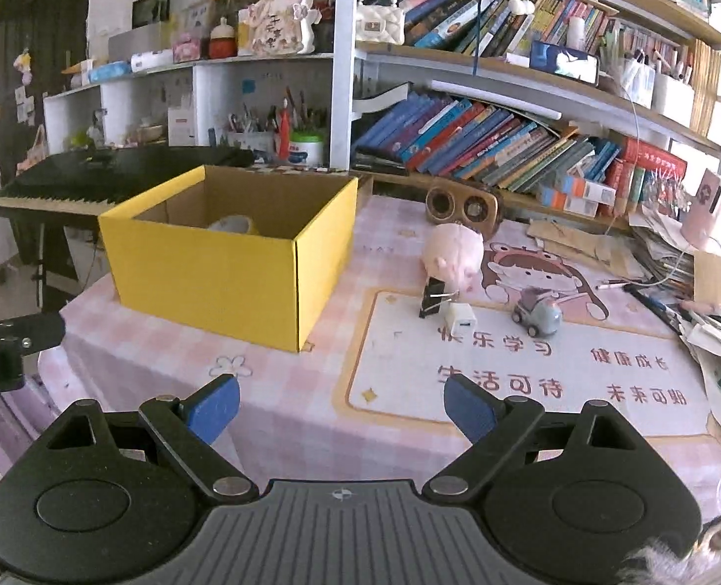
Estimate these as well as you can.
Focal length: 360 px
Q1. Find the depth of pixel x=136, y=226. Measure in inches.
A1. 12.1 in

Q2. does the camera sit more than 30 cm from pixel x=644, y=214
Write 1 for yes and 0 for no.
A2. 1

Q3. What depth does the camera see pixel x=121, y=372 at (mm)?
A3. 326 mm

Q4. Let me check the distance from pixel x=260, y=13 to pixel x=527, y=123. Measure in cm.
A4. 63.0 cm

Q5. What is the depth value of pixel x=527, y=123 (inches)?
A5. 27.6 in

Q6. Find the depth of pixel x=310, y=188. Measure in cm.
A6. 47.3 cm

